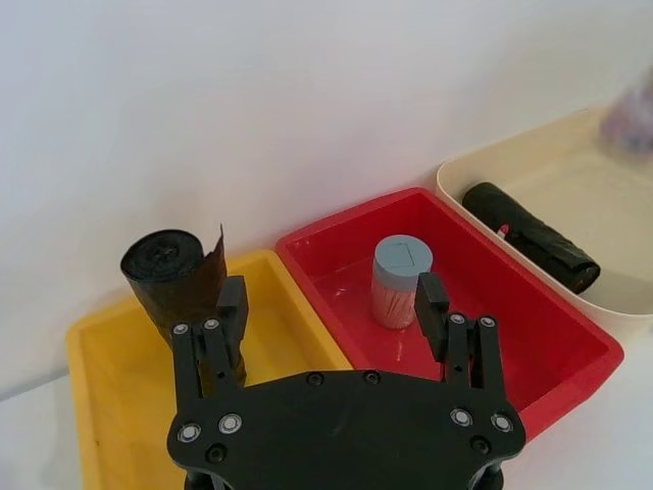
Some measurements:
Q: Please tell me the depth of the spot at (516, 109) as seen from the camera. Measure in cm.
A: 47.1 centimeters, roughly.
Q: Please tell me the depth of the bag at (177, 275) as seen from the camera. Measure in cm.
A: 23.0 centimeters, roughly.
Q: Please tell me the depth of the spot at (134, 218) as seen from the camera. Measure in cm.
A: 31.9 centimeters, roughly.
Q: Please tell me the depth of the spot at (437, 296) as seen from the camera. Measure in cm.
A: 15.5 centimeters, roughly.
